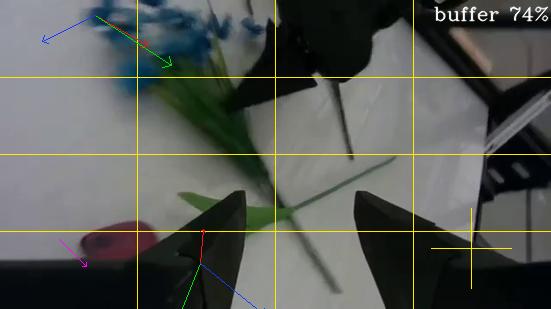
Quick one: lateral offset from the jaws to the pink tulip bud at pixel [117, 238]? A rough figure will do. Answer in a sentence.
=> Lining my fingers up with the pink tulip bud at pixel [117, 238] takes a sideways move of 5 inches to the left.
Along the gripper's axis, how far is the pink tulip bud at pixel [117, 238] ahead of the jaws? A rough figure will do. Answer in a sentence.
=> Projected onto the approach axis, the distance from the fingertips to the pink tulip bud at pixel [117, 238] comes to 2 inches.
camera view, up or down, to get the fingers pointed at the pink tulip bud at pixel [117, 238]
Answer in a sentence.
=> To point straight at the pink tulip bud at pixel [117, 238], the robot's hand shifts in its camera picture down.
